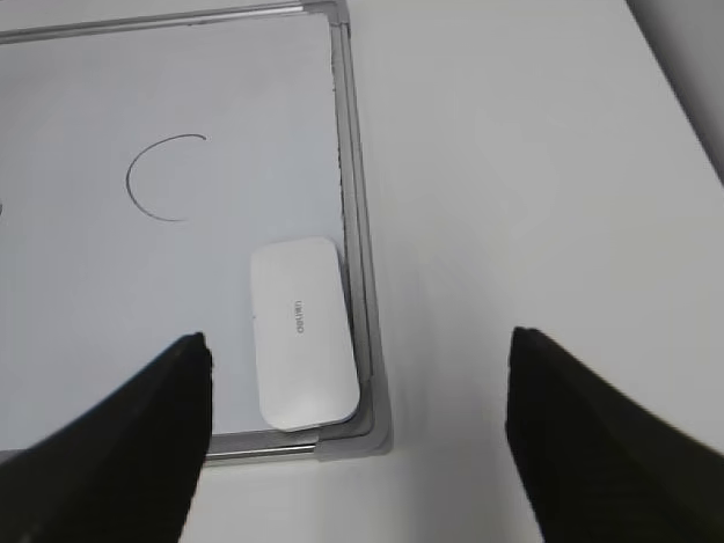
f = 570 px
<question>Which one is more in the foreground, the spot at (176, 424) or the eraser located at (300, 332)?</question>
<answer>the spot at (176, 424)</answer>
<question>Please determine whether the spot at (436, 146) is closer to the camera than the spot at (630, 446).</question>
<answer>nope</answer>
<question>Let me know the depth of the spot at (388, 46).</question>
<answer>527 mm</answer>
